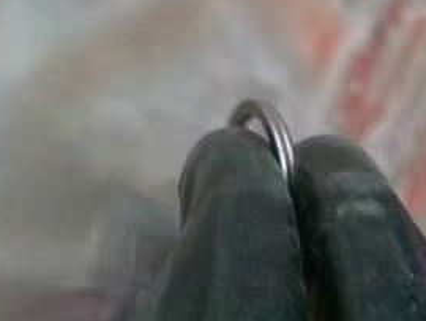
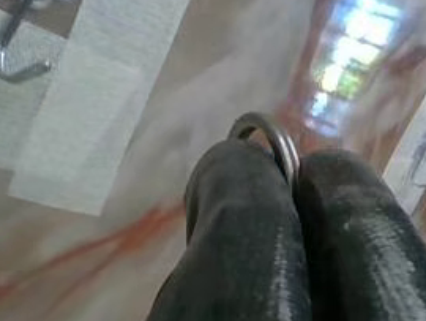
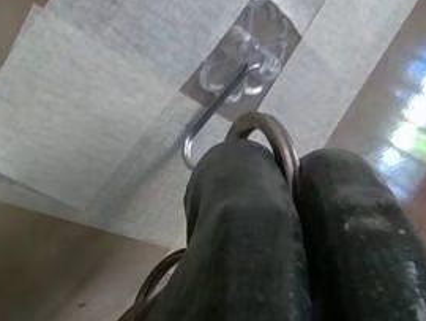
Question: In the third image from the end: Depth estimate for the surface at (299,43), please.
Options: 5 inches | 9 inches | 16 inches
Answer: 9 inches

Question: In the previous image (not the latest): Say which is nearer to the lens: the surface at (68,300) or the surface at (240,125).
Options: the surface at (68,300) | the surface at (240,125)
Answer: the surface at (240,125)

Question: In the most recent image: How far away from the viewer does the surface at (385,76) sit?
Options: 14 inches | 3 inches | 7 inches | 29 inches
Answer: 7 inches

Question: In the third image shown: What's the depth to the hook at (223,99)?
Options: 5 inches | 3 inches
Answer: 5 inches

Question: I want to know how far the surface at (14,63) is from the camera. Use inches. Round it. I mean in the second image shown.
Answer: 5 inches

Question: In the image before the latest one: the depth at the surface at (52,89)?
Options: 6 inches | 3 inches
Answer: 6 inches

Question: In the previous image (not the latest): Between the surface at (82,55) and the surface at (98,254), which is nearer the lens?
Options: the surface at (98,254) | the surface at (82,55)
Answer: the surface at (82,55)

